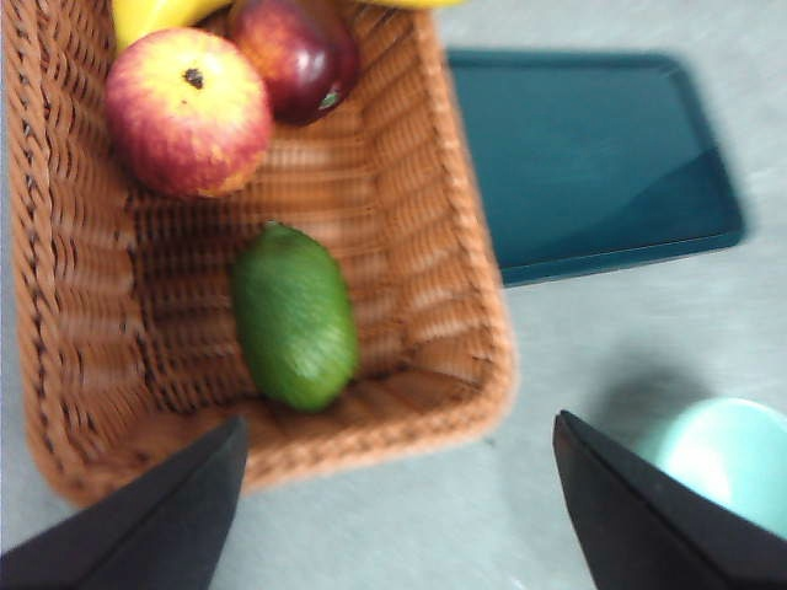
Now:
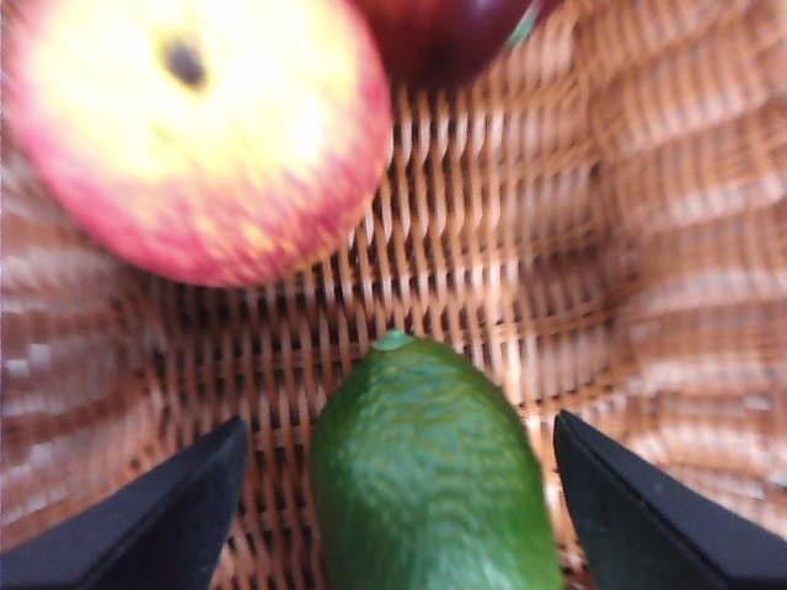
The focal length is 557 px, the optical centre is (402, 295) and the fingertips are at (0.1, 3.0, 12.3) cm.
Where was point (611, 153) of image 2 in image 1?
[380, 166]
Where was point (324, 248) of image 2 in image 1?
[241, 171]
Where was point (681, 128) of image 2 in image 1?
[406, 148]
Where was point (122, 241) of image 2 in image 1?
[155, 147]
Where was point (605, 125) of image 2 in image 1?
[377, 154]
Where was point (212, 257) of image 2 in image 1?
[195, 160]
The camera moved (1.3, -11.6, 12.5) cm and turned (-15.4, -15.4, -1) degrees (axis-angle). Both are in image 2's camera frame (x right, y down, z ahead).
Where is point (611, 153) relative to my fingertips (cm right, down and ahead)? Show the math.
In image 1: (380, 166)
Lens distortion: small
Without the rotation = (380, 166) rotated by (15.4, 15.4, 1) degrees = (543, -13)
Shift in y = -13 − 153 = -166 px
Pixels from centre = -13 − 295 = -308 px
Depth = (focal length × move down − pixels from centre × move ahead) ÷ shift = (557 × (-11.6) − (-308) × 12.5) ÷ (-166) = (-6461.2 − (-3850)) ÷ (-166) = -2611.2 ÷ (-166) = 15.7 cm
Right of the camera = (x − centre x) × depth ÷ focal length = (611 − 402) × 15.7 ÷ 557 = 5.9 cm
Down from the camera = (y − centre y) × depth ÷ focal length = (153 − 295) × 15.7 ÷ 557 = -4.0 cm
Offset = (right, down, depth) − fingertips = (5.9, -4.0, 15.7) − (0.1, 3.0, 12.3) = (5.8, -7.0, 3.4) cm
Between the fingers? no
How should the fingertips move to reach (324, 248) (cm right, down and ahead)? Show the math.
In image 1: (241, 171)
Lens distortion: small
Without the rotation = (241, 171) rotated by (15.4, 15.4, 1) degrees = (391, 6)
Shift in y = 6 − 248 = -242 px
Pixels from centre = 6 − 295 = -289 px
Depth = (focal length × move down − pixels from centre × move ahead) ÷ shift = (557 × (-11.6) − (-289) × 12.5) ÷ (-242) = (-6461.2 − (-3612.5)) ÷ (-242) = -2848.7 ÷ (-242) = 11.8 cm
Right of the camera = (x − centre x) × depth ÷ focal length = (324 − 402) × 11.8 ÷ 557 = -1.7 cm
Down from the camera = (y − centre y) × depth ÷ focal length = (248 − 295) × 11.8 ÷ 557 = -1.0 cm
Offset = (right, down, depth) − fingertips = (-1.7, -1.0, 11.8) − (0.1, 3.0, 12.3) = (-1.8, -4.0, -0.5) cm
Between the fingers? no
